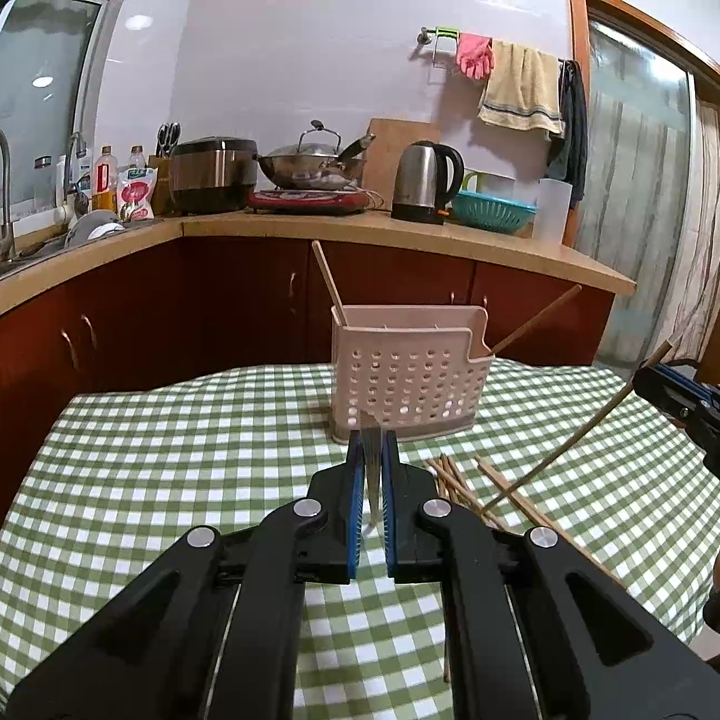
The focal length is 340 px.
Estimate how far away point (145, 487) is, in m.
0.277
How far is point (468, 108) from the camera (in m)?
0.953
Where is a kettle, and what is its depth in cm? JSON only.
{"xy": [421, 198], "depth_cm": 82.4}
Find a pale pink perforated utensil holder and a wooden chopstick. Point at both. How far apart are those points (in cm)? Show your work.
Pale pink perforated utensil holder: pixel (415, 366), depth ≈ 34.8 cm
Wooden chopstick: pixel (498, 478), depth ≈ 34.4 cm
Gap across the image ≈ 15.7 cm
Depth gap = 34.8 − 34.4 = 0.4 cm
Distance = √(gap across the image² + depth gap²) = √(15.7² + 0.4²) = 15.7 cm
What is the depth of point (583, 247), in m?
1.335
